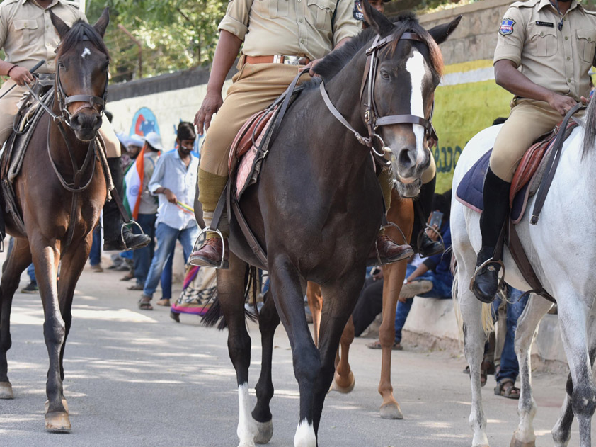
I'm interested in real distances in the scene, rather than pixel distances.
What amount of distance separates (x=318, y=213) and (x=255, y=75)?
4.68ft

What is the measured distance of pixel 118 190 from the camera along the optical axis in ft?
25.2

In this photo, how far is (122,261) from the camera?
19.2 metres

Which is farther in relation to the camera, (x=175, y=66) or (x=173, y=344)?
(x=175, y=66)

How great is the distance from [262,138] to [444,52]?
7470 millimetres

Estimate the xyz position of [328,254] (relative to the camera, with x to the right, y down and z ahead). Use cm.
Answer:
(17, 17, 520)

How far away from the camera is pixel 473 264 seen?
6974 mm

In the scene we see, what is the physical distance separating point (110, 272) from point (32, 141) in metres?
12.1

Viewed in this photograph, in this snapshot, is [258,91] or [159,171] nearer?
[258,91]

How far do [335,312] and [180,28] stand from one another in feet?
67.7

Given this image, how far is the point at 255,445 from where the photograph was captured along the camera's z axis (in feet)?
19.8

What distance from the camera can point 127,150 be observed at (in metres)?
17.6

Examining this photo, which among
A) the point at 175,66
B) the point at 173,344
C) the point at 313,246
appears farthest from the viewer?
the point at 175,66

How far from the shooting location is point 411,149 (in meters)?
4.47

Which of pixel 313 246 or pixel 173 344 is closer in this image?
pixel 313 246

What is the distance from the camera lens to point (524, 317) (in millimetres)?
6817

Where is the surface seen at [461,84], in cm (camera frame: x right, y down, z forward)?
(205, -174, 1202)

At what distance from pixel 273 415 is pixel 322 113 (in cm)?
282

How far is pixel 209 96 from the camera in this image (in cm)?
623

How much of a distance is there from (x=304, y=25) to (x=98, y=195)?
2.19 m

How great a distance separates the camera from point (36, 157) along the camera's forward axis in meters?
7.06

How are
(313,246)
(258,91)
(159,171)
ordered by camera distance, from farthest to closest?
(159,171)
(258,91)
(313,246)

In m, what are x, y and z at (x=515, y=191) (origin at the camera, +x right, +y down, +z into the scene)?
(1.35, -0.20, 5.97)
